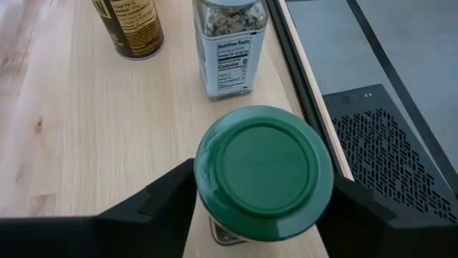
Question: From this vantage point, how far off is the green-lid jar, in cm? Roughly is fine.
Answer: 7 cm.

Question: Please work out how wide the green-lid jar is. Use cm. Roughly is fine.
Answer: 4 cm.

